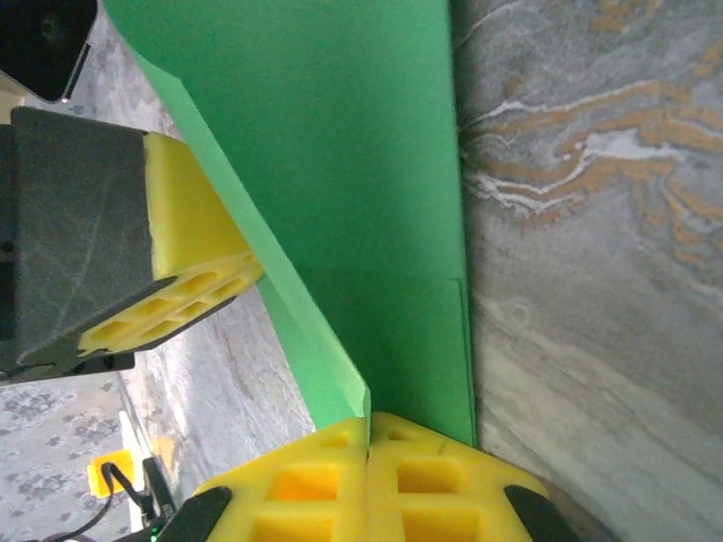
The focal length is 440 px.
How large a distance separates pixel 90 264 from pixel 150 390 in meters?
0.318

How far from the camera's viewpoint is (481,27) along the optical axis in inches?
2.69

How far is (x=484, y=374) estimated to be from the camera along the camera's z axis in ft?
0.250

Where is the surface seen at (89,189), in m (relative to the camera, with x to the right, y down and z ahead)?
(-0.061, -0.019, 0.098)

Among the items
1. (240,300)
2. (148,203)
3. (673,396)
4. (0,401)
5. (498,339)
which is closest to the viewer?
(673,396)

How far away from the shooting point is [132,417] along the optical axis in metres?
0.499

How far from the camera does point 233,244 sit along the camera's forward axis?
0.106m

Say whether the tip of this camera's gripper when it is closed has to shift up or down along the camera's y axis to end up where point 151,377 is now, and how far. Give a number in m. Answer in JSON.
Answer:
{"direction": "down", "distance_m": 0.051}

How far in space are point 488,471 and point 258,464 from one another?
0.119ft

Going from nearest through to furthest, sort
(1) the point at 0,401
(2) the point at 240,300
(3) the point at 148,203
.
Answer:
(3) the point at 148,203 < (2) the point at 240,300 < (1) the point at 0,401

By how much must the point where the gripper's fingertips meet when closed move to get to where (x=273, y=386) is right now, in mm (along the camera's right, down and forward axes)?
(-32, 4, 59)

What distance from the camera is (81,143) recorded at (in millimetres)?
100

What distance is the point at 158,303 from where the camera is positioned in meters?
0.111

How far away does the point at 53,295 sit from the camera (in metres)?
0.095

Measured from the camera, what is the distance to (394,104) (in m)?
0.077

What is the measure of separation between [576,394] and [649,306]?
0.055 feet

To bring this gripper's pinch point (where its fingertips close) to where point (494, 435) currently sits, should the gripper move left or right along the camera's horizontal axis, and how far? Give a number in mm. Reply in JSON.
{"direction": "right", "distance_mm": 22}

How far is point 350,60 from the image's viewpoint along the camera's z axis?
0.081 meters

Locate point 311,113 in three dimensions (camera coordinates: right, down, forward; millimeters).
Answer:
(-10, -31, 86)

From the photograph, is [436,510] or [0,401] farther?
[0,401]

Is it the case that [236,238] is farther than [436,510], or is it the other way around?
[236,238]

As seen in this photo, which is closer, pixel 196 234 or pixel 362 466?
pixel 362 466

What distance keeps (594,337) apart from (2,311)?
0.405 ft

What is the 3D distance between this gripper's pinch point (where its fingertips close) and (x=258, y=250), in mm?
47

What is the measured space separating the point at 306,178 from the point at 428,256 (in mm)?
30

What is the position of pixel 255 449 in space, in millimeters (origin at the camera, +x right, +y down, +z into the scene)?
(-43, 71, 175)
